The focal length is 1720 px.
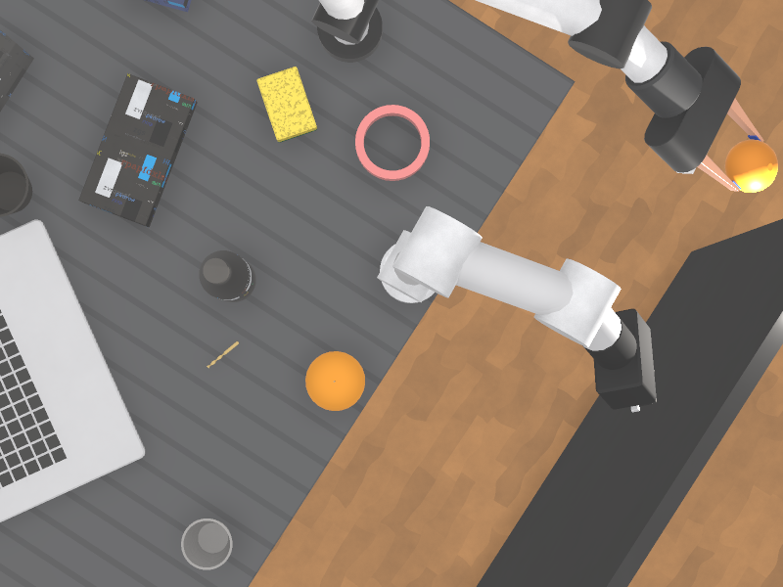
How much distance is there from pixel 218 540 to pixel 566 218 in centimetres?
107.9

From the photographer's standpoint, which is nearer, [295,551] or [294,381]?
[294,381]

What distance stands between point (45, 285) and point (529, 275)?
32.28 inches

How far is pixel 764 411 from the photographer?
3.06m

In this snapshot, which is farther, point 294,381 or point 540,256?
point 540,256

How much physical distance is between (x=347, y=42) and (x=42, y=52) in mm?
409

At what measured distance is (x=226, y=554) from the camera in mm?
2190

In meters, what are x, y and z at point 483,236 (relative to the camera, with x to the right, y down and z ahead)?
(0.165, -0.102, 3.068)

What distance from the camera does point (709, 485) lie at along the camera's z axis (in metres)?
3.05

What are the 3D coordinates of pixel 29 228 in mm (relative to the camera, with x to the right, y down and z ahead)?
(-475, -86, 2260)

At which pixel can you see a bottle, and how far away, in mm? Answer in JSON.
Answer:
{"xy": [227, 276], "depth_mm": 2047}

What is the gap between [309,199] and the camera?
7.460 ft

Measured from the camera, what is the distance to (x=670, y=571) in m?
3.04

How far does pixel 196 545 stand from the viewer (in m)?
2.24

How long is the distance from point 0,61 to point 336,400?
60.1cm

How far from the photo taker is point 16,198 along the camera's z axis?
2.27 m

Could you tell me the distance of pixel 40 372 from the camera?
2.25 metres
